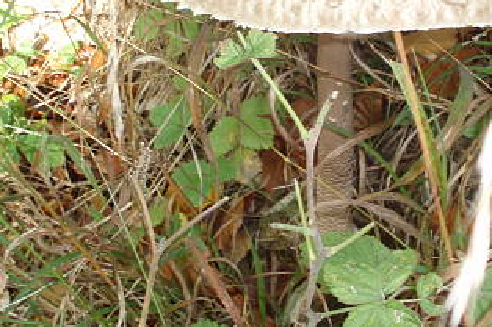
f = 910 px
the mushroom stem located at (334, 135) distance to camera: 54cm
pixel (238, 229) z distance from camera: 57cm
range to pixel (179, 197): 57cm
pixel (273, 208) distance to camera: 56cm
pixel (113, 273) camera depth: 50cm
